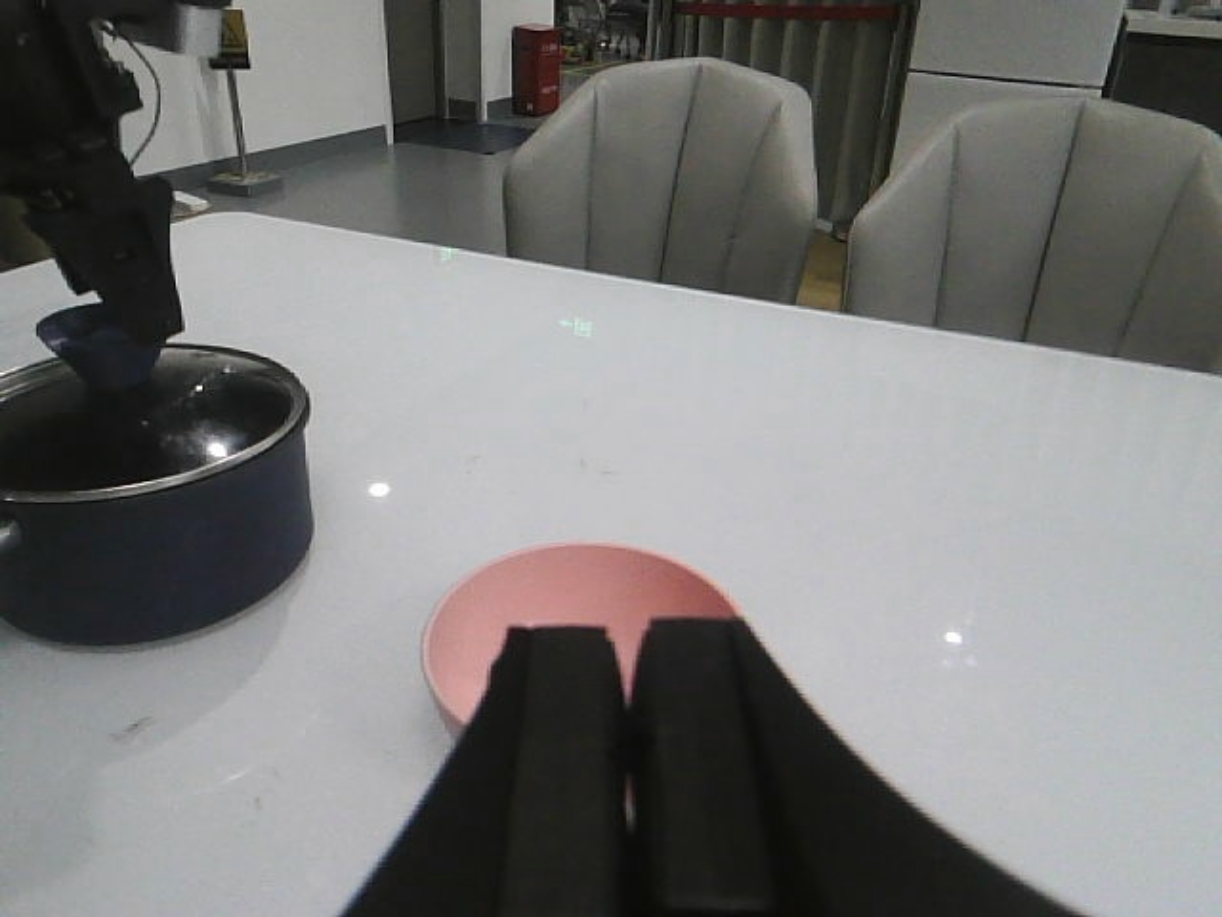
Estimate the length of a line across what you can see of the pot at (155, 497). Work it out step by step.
Real span ~ 13.7 cm
Edges: (156, 363), (156, 637)
Span in pixels = 637 - 363 = 274 px
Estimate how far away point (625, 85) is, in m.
1.429
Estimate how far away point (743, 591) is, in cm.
51.2
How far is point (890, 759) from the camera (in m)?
0.410
